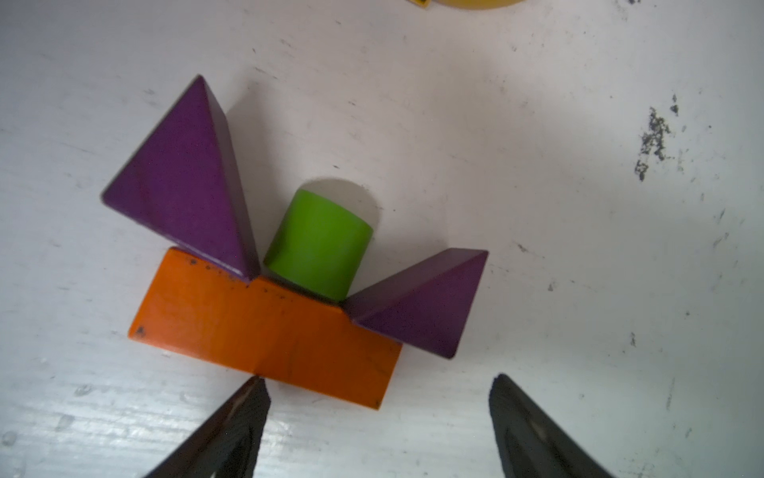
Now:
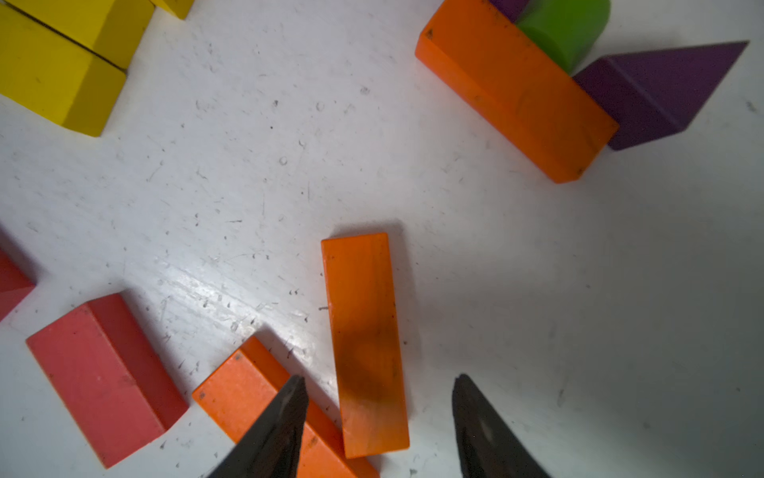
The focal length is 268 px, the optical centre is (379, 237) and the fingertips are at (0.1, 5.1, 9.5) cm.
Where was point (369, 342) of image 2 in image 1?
out of view
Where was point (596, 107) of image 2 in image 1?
[377, 331]
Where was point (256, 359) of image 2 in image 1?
out of view
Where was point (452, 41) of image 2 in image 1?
[180, 329]
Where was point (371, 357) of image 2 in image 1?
out of view
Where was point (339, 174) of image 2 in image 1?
out of view
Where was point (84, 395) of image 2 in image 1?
out of view
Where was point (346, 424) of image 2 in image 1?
out of view
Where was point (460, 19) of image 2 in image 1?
[181, 298]
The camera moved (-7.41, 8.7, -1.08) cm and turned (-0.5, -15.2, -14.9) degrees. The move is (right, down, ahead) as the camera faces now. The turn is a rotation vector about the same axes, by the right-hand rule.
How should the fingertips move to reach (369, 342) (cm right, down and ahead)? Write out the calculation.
In image 1: out of view, so can't triangulate
Depth ~ 11.6 cm
Right of the camera ~ -0.4 cm
Down from the camera ~ 4.2 cm
Offset = (right, down, depth) - fingertips = (-0.4, 4.2, 11.6) - (0.1, 5.1, 9.5) = (-0.5, -0.9, 2.1) cm
If I closed now, would that point be between the fingertips? no
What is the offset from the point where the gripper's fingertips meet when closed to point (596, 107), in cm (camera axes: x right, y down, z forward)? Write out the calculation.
In image 1: (377, 331)
Lens distortion: small
Without the rotation = (377, 331) rotated by (0.5, 15.2, 14.9) degrees = (424, 336)
Parallax in y = 336 - 107 = 229 px
Pixels from centre = 336 - 237 = 99 px
Depth = (focal length * move down - pixels from centre * move ahead) / parallax = (268 * 8.7 - 99 * (-1.08)) / 229 = (2331.6 - (-106.92)) / 229 = 2438.52 / 229 = 10.6 cm
Right of the camera ~ 8.6 cm
Down from the camera ~ -4.8 cm
Offset = (right, down, depth) - fingertips = (8.6, -4.8, 10.6) - (0.1, 5.1, 9.5) = (8.5, -9.9, 1.1) cm
If I closed now, would that point be between the fingertips? no
